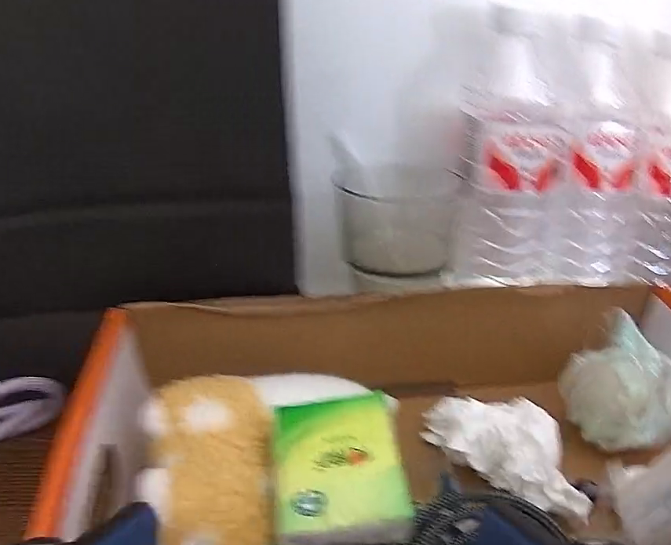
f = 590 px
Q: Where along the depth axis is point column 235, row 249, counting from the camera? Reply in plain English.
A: Roughly 30.5 centimeters from the viewpoint.
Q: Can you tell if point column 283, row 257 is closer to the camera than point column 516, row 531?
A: nope
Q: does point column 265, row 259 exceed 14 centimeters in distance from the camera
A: yep
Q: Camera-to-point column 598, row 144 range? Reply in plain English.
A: Roughly 35.7 centimeters from the viewpoint.
